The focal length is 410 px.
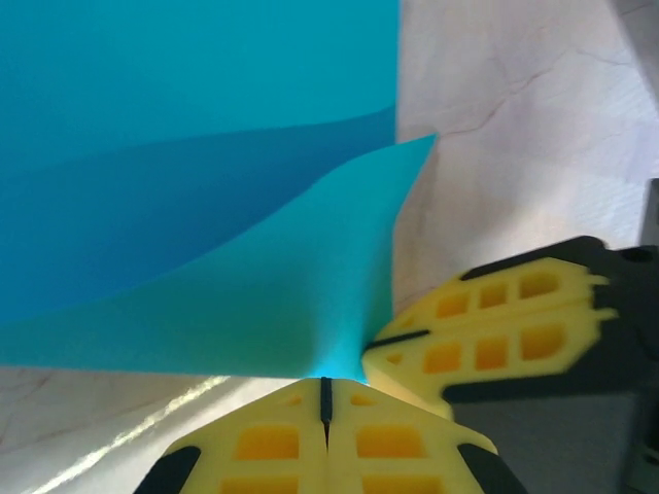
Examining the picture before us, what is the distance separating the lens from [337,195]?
92 millimetres

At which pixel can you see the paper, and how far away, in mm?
[207,154], 70 mm

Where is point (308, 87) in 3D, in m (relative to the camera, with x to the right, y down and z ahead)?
(-0.003, -0.031, 0.077)

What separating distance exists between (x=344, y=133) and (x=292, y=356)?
0.184 feet

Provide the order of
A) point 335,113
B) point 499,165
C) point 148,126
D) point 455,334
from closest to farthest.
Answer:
point 148,126
point 335,113
point 455,334
point 499,165

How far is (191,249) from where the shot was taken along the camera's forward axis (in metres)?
0.074

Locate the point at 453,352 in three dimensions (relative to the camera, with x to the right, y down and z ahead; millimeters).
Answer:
(33, 27, 103)

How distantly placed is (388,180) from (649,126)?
0.204 metres

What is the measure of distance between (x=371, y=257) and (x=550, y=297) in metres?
0.045

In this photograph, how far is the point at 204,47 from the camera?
6.3 centimetres

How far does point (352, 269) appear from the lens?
10.4 centimetres

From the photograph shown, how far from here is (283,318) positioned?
0.096 m

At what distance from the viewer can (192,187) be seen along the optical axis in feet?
0.230

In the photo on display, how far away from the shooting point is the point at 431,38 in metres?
0.093

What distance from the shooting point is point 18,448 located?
0.069 m

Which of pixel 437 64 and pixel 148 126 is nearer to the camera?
pixel 148 126

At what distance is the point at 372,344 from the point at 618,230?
225mm

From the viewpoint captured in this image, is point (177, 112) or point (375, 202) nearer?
point (177, 112)
